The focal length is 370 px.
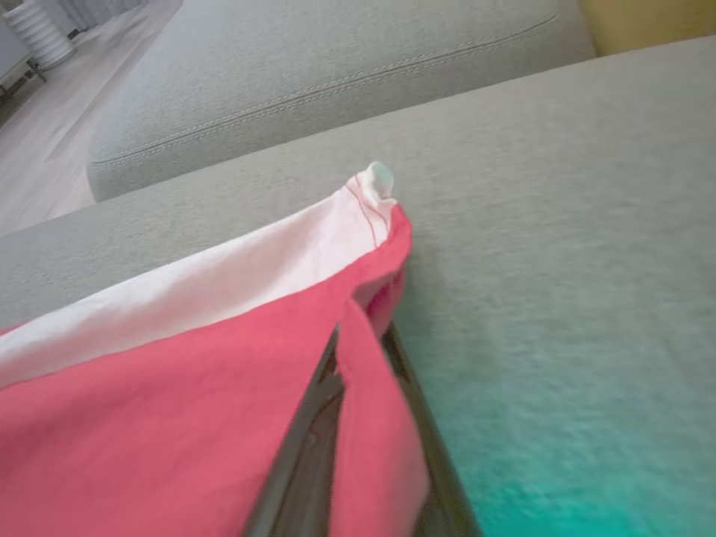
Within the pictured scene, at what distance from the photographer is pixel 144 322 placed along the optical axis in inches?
5.26

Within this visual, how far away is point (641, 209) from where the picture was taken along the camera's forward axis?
121 millimetres

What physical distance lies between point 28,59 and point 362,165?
3096 millimetres

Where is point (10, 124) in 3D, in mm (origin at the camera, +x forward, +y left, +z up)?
(1983, 1887, 787)

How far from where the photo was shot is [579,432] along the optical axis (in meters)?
0.084

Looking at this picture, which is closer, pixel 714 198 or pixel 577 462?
pixel 577 462

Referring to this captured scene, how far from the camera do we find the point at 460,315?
11.2 cm

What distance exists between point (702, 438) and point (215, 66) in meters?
0.462

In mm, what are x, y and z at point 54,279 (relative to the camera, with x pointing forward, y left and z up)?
(190, 159, -6)

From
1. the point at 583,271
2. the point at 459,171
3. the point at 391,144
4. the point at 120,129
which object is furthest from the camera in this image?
the point at 120,129

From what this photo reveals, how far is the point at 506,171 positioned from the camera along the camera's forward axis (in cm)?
15.1

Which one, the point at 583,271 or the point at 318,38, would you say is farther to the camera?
the point at 318,38

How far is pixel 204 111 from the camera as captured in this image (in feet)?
1.242

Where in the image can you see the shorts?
(142, 418)

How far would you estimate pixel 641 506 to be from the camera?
0.072 metres

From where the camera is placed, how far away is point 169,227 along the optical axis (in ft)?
0.627

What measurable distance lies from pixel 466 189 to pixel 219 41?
401 millimetres

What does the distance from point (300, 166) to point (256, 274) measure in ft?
0.266
